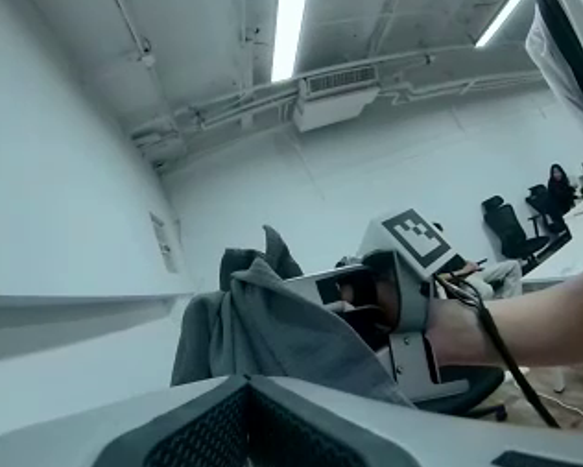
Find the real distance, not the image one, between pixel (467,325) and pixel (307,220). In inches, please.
approx. 114.9 in
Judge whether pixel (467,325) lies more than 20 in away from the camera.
no
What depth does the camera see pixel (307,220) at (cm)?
approx. 312.7 cm
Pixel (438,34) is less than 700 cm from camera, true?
yes
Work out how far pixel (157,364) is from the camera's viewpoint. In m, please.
approx. 1.520 m
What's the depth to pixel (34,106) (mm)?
approx. 821 mm
